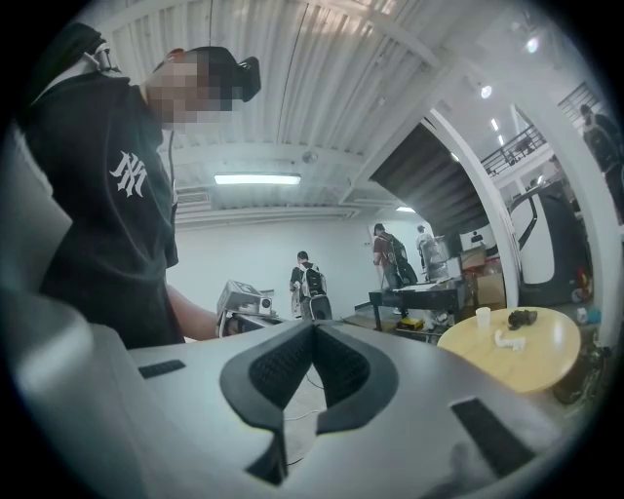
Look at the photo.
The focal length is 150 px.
distance from camera to pixel x=370, y=274?
347 centimeters

Which is the more faraway one, pixel x=322, y=171 or pixel x=287, y=269?
pixel x=287, y=269

Guess how far pixel x=334, y=165 is from the lens.
230 centimeters

What distance is pixel x=262, y=267 from the camera at?
289 centimeters

Where along the depth axis is pixel x=205, y=251, counting from the camera?
265 centimeters

Estimate the camera's range to pixel x=410, y=146.
170 centimeters

